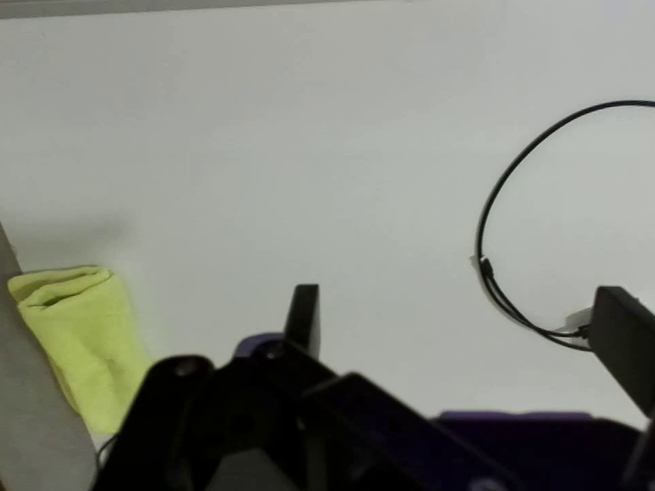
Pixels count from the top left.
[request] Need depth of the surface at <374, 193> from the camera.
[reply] 18.2 inches
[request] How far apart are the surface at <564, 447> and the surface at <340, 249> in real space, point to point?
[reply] 16.3 inches
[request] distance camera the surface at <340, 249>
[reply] 19.5 inches
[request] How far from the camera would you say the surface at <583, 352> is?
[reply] 20.0 inches
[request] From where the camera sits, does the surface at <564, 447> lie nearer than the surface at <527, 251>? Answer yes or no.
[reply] yes
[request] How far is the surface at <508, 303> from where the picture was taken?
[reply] 19.3 inches
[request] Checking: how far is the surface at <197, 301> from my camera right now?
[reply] 21.8 inches
